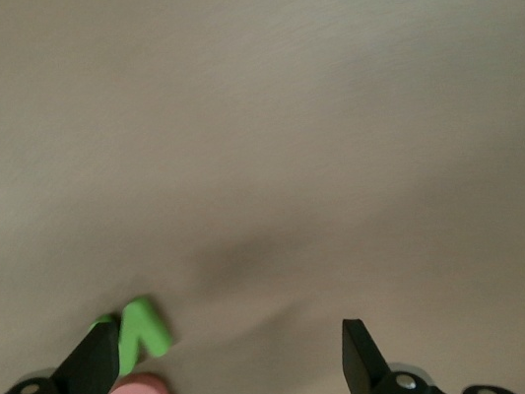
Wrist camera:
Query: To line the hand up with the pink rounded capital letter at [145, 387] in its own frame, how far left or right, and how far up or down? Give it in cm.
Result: 4.5 to the left, 4.4 down
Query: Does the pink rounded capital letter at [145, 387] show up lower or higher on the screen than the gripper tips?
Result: lower
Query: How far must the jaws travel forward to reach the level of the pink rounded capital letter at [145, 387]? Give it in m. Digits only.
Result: 0.024
